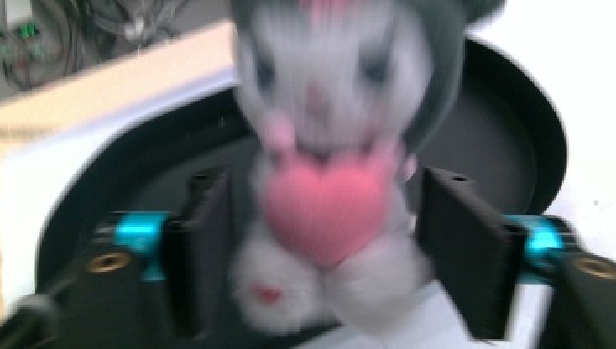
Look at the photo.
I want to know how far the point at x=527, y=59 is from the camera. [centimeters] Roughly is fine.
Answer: 27 cm.
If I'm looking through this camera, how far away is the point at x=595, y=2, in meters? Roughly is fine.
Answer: 0.29 m.
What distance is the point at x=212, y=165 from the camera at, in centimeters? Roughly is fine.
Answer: 24 cm.
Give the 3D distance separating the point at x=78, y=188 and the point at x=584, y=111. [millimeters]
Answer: 321 mm.
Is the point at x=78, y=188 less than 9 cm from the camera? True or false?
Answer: False.
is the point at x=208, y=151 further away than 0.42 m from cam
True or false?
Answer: False.
